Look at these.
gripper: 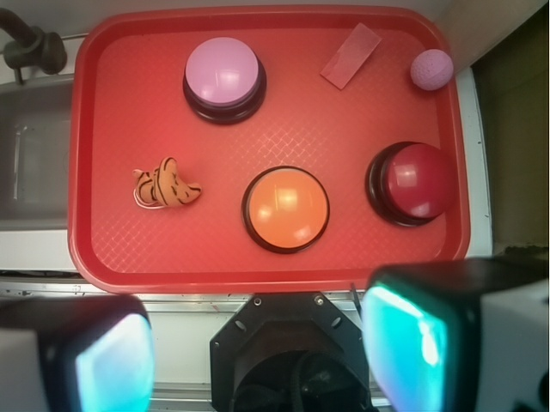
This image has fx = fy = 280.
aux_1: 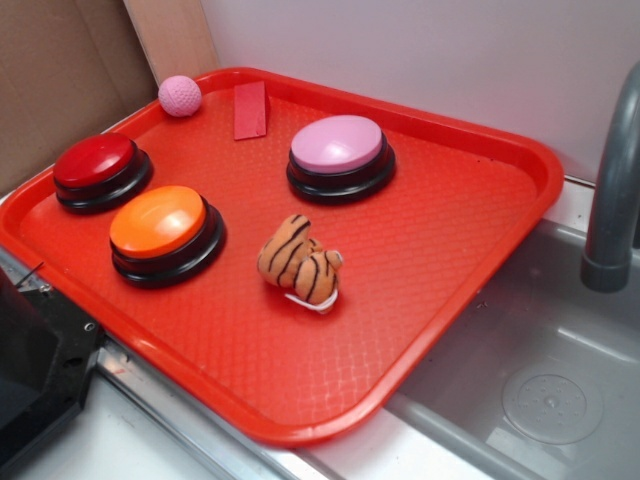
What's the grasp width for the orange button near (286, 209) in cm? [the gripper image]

8.2 cm

